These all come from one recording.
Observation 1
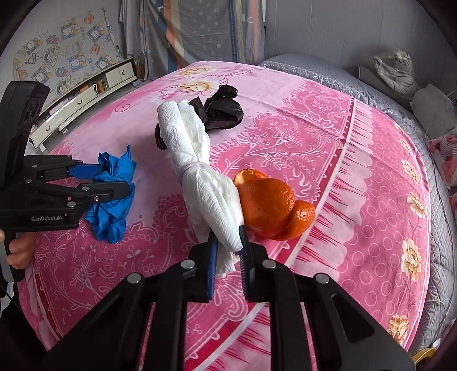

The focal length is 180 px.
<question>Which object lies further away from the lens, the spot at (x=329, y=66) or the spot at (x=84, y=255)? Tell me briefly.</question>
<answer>It would be the spot at (x=329, y=66).</answer>
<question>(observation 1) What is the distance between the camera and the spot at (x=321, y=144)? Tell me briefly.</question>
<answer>That's 20.9 cm.</answer>
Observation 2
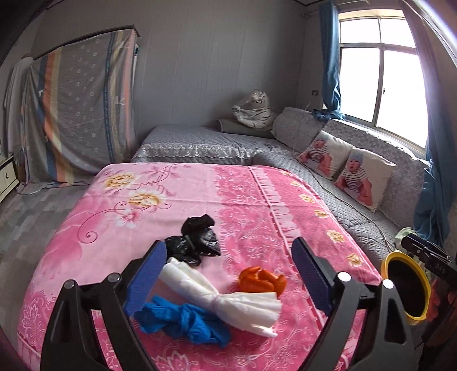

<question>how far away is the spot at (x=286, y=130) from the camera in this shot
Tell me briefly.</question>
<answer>About 193.4 cm from the camera.</answer>
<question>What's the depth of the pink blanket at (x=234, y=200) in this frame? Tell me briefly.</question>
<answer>I'd say 45.5 cm.</answer>
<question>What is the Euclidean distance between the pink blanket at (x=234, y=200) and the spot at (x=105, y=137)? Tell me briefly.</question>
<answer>Straight line: 168.1 cm.</answer>
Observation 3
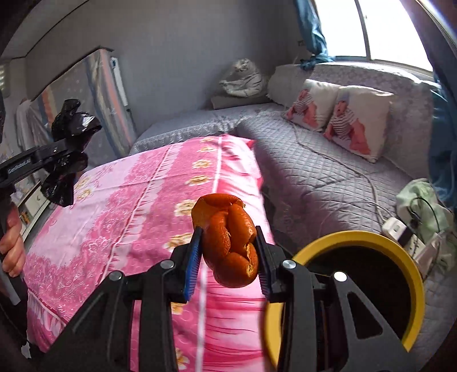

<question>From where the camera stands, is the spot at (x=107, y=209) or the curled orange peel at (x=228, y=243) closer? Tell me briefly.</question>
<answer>It looks like the curled orange peel at (x=228, y=243) is nearer.</answer>
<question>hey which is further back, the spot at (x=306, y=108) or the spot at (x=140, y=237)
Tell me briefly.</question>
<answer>The spot at (x=306, y=108) is the more distant one.</answer>
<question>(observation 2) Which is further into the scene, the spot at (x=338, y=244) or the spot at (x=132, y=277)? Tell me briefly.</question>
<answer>Looks like the spot at (x=338, y=244).</answer>
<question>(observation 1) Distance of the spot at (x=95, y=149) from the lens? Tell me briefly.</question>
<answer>Maybe 22.2 cm.</answer>
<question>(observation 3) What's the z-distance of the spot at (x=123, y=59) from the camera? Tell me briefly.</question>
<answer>Roughly 155.4 cm.</answer>
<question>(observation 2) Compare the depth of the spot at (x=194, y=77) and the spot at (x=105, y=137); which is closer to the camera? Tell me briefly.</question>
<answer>The nearer one is the spot at (x=105, y=137).</answer>
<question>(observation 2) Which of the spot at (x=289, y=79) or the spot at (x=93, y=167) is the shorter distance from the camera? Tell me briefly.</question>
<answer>It's the spot at (x=93, y=167).</answer>
